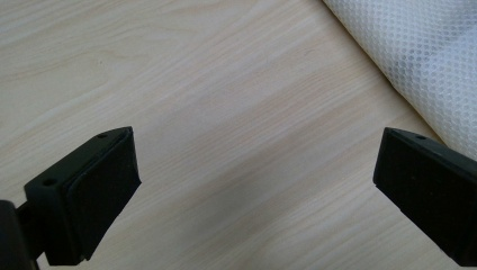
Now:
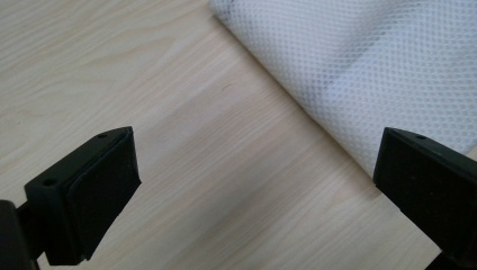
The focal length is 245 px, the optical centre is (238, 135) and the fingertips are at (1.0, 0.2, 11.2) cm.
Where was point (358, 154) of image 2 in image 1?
[451, 137]
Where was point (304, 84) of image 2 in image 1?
[396, 56]
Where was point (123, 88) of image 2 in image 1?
[205, 40]
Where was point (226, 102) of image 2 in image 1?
[308, 67]
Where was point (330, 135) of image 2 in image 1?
[416, 112]
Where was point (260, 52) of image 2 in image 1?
[348, 18]
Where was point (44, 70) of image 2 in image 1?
[128, 13]
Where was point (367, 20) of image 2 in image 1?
out of view
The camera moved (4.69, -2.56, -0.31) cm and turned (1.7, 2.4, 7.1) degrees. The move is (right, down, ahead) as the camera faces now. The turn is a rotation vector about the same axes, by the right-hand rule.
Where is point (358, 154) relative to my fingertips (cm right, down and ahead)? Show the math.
In image 1: (451, 137)
Lens distortion: small
Corrected for the turn = (451, 137) rotated by (-1.7, -2.4, -7.1) degrees = (433, 119)
Disparity in x = 433 - 358 = 75 px
Pixels from centre = 433 - 238 = 195 px
Depth = (focal length × move right - pixels from centre × move ahead) / disparity = (245 × 4.69 - 195 × (-0.31)) / 75 = (1149.05 - (-60.45)) / 75 = 1209.5 / 75 = 16.1 cm
Right of the camera = (x - centre x) × depth / focal length = (358 - 238) × 16.1 / 245 = 7.9 cm
Down from the camera = (y - centre y) × depth / focal length = (154 - 135) × 16.1 / 245 = 1.2 cm
Offset = (right, down, depth) - fingertips = (7.9, 1.2, 16.1) - (1.0, 0.2, 11.2) = (6.9, 1.0, 4.9) cm
Is that point where the fingertips would close? no
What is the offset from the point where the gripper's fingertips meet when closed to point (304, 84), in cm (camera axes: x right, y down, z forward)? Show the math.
In image 1: (396, 56)
Lens distortion: small
Corrected for the turn = (396, 56) rotated by (-1.7, -2.4, -7.1) degrees = (370, 48)
Disparity in x = 370 - 304 = 66 px
Pixels from centre = 370 - 238 = 132 px
Depth = (focal length × move right - pixels from centre × move ahead) / disparity = (245 × 4.69 - 132 × (-0.31)) / 66 = (1149.05 - (-40.92)) / 66 = 1189.97 / 66 = 18.0 cm
Right of the camera = (x - centre x) × depth / focal length = (304 - 238) × 18.0 / 245 = 4.8 cm
Down from the camera = (y - centre y) × depth / focal length = (84 - 135) × 18.0 / 245 = -3.7 cm
Offset = (right, down, depth) - fingertips = (4.8, -3.7, 18.0) - (1.0, 0.2, 11.2) = (3.8, -3.9, 6.8) cm
Is that point where the fingertips would close? no
